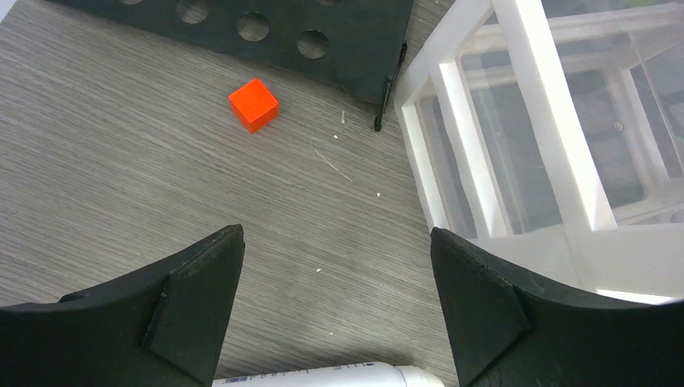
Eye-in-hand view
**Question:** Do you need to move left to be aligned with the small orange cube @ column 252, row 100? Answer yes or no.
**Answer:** yes

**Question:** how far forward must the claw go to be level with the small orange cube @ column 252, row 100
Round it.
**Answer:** 12 cm

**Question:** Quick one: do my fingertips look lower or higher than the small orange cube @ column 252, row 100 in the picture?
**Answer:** lower

